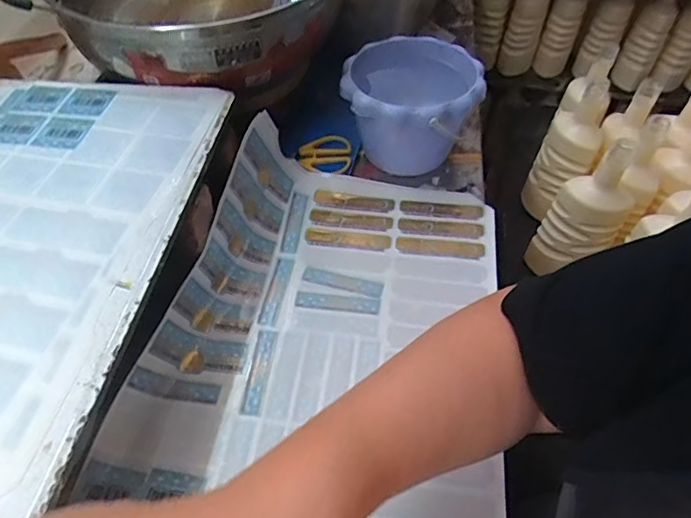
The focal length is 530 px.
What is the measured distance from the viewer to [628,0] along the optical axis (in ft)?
4.467

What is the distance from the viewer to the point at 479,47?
1488 mm

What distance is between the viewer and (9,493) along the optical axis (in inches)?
11.85

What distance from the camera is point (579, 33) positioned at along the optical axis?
1.412 m

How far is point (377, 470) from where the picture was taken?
0.248 meters

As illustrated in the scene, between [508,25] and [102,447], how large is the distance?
1.410 m

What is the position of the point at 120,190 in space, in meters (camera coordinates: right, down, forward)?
(-0.190, -0.058, 0.445)

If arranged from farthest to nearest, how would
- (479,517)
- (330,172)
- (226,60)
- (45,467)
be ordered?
(330,172) → (226,60) → (479,517) → (45,467)

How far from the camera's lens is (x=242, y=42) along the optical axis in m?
0.510

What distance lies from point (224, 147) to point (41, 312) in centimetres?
21.7

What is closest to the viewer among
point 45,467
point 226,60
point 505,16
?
point 45,467

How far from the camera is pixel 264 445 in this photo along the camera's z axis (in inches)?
17.35

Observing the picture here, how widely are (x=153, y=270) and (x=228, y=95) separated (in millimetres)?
210

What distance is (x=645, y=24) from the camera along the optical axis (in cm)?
121.8

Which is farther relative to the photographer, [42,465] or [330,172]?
[330,172]

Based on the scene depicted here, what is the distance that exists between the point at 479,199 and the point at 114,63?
1.379 feet

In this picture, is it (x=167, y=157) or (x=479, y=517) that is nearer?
(x=479, y=517)

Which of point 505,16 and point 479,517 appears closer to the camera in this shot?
point 479,517

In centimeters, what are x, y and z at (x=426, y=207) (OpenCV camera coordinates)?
(9.5, -6.0, 61.6)

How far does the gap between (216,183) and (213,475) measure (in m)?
0.253

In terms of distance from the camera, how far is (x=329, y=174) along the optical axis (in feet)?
2.097

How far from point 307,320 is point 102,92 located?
31.4cm

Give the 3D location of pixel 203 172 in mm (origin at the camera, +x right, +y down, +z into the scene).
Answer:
(-126, -77, 469)
